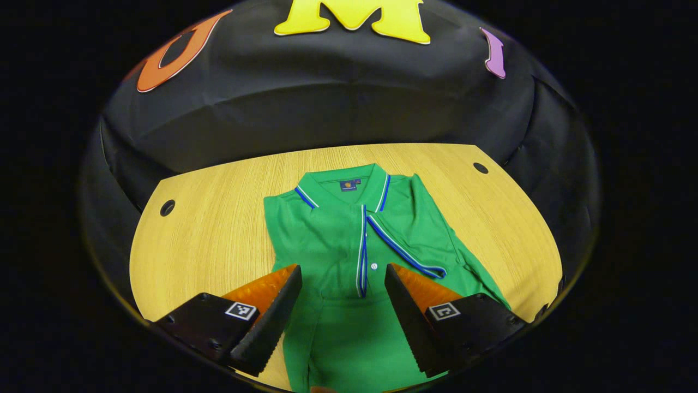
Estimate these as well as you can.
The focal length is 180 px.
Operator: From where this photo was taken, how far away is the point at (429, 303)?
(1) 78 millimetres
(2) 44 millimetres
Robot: (1) 78 millimetres
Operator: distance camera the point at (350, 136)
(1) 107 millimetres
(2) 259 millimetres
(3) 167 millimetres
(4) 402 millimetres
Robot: (4) 402 millimetres
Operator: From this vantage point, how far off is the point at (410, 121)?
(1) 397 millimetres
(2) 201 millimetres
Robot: (1) 397 millimetres
